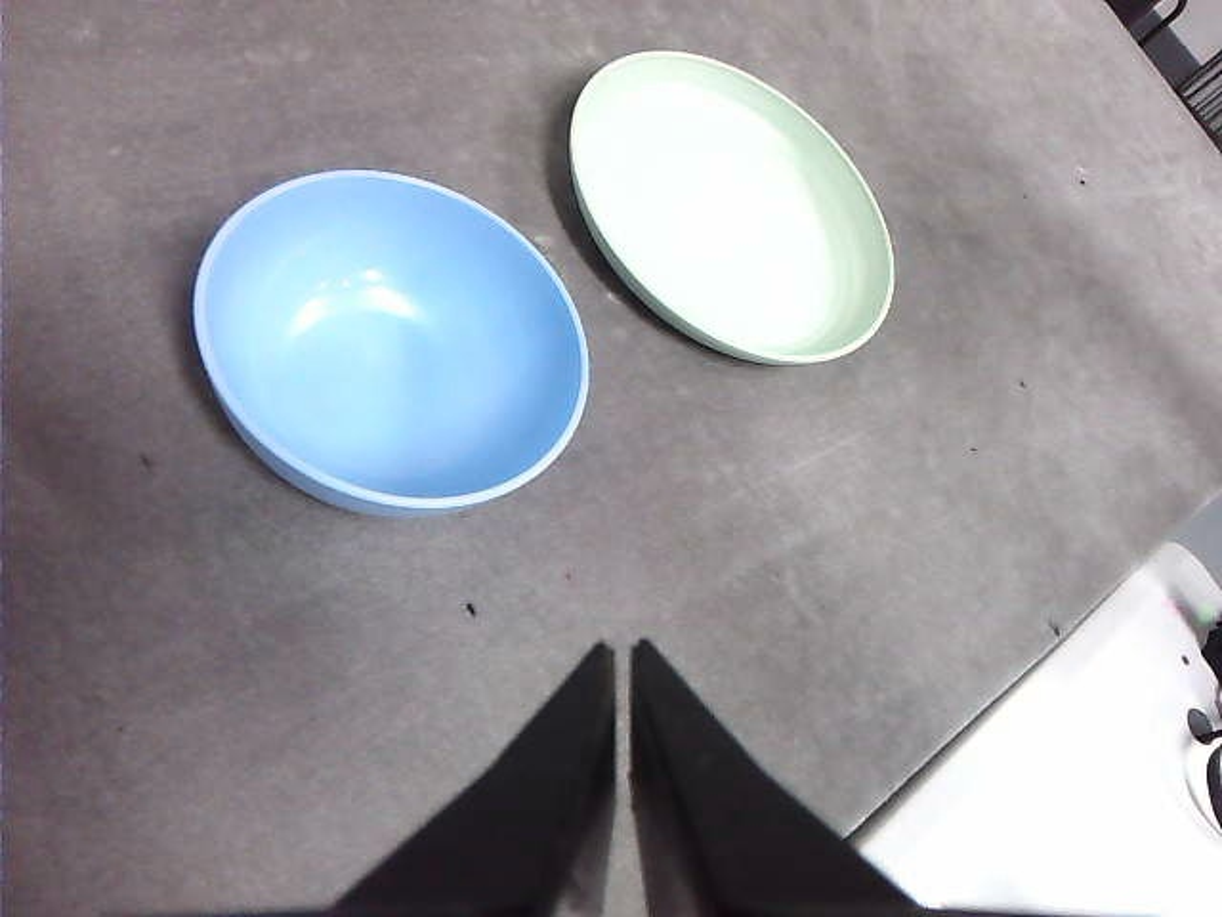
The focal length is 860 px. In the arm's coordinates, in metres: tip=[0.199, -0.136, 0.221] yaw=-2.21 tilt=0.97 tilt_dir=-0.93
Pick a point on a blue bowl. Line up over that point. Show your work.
Blue bowl: pixel (392, 342)
Going straight down, the gripper lands at: (390, 858)
Gap right in the image ≈ -0.031 m
Gap up in the image ≈ 0.185 m
Image right, in the arm's axes = (cos(yaw), sin(yaw)) = (cos(-2.21), sin(-2.21)) = (-0.597, -0.803)
Image up, in the arm's axes = (-sin(yaw), cos(yaw)) = (0.803, -0.597)
Move = gap right × image right + gap up × image up = -0.031 × (-0.597, -0.803) + 0.185 × (0.803, -0.597) = (0.167, -0.086) m
Target = tip + move = (0.199, -0.136) + (0.167, -0.086) = (0.366, -0.222) m
Distance to move = √(0.167² + (-0.086)²) = 0.188 m
Lined up to begin with (within 0.02 m)? 0.188 ≥ 0.02, so no
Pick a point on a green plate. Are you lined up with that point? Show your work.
Green plate: pixel (730, 203)
Going straight down, the gripper lands at: (390, 858)
Gap right in the image ≈ 0.139 m
Gap up in the image ≈ 0.345 m
Image right, in the arm's axes = (cos(yaw), sin(yaw)) = (cos(-2.21), sin(-2.21)) = (-0.597, -0.803)
Image up, in the arm's axes = (-sin(yaw), cos(yaw)) = (0.803, -0.597)
Move = gap right × image right + gap up × image up = 0.139 × (-0.597, -0.803) + 0.345 × (0.803, -0.597) = (0.194, -0.318) m
Target = tip + move = (0.199, -0.136) + (0.194, -0.318) = (0.393, -0.454) m
Distance to move = √(0.194² + (-0.318)²) = 0.373 m
Lined up (within 0.02 m)? 0.373 ≥ 0.02, so no
